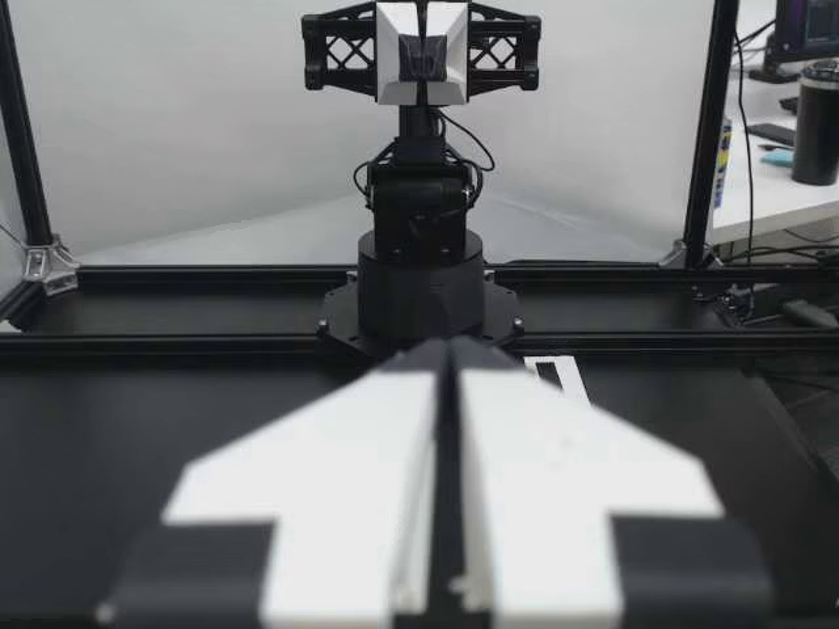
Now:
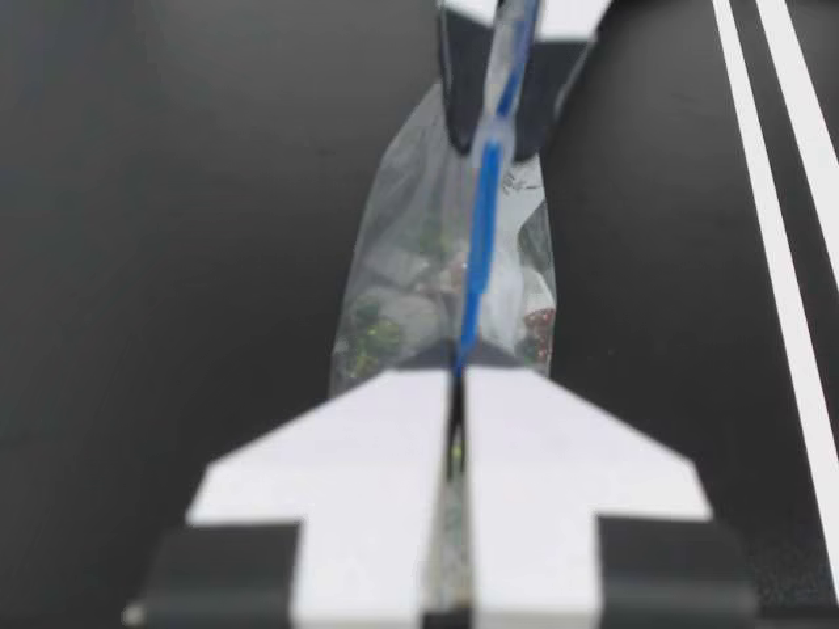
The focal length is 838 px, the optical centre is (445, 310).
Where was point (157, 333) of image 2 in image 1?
out of view
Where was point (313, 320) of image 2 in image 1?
out of view
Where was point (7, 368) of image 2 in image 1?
out of view
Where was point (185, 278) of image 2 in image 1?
out of view
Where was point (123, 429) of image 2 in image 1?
out of view
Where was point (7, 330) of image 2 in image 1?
out of view
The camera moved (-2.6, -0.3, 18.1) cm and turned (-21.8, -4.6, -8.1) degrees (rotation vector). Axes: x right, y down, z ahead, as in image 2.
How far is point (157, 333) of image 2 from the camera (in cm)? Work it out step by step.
In image 1: out of view, so can't triangulate
Estimated depth: about 31.3 cm
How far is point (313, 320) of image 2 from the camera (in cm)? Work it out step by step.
In image 1: out of view, so can't triangulate
Estimated depth: about 32.1 cm
